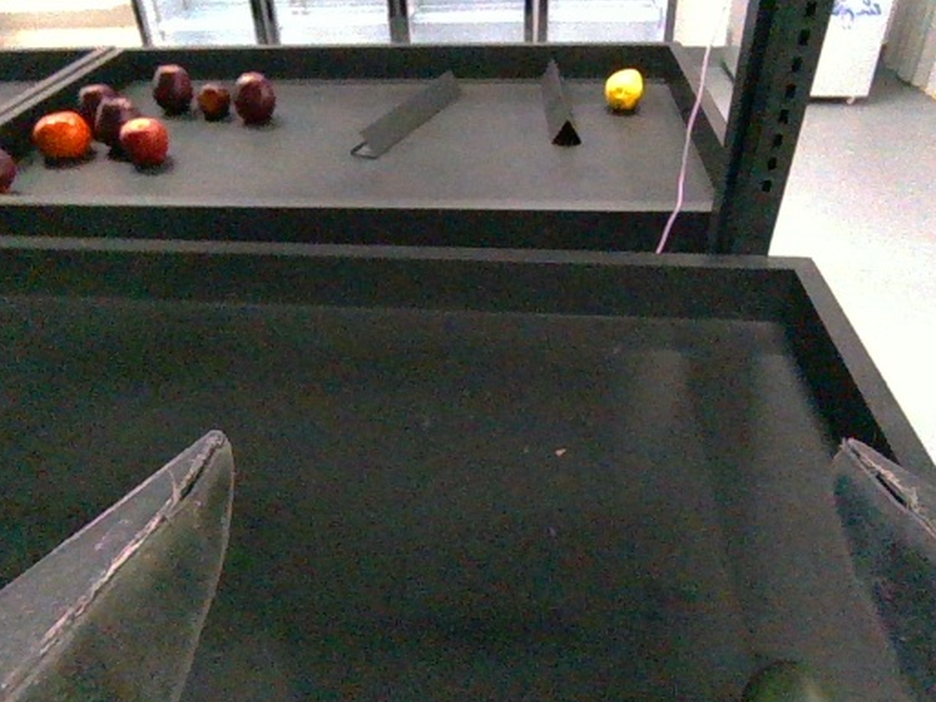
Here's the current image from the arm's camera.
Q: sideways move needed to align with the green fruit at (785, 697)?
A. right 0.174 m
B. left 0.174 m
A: A.
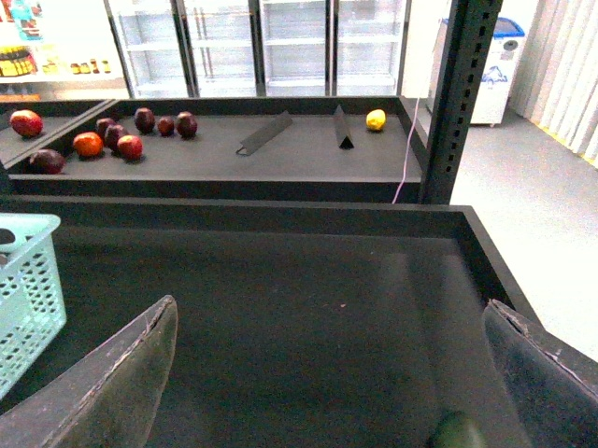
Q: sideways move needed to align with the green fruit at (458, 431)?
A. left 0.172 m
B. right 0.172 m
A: B.
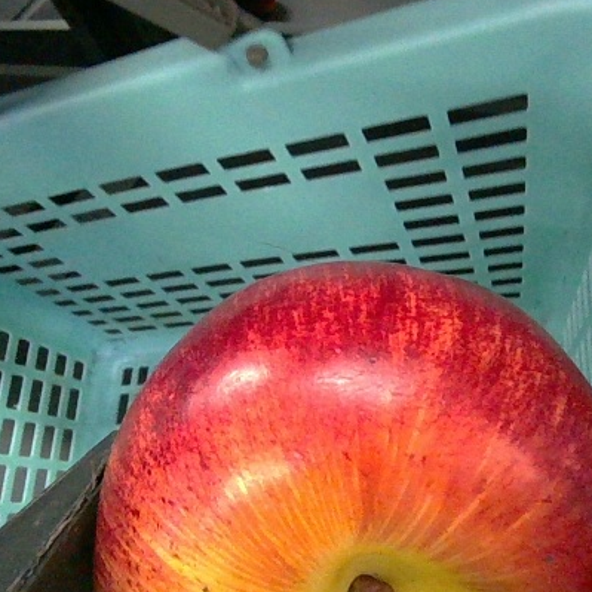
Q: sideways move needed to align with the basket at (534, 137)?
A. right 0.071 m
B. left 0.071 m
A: A.
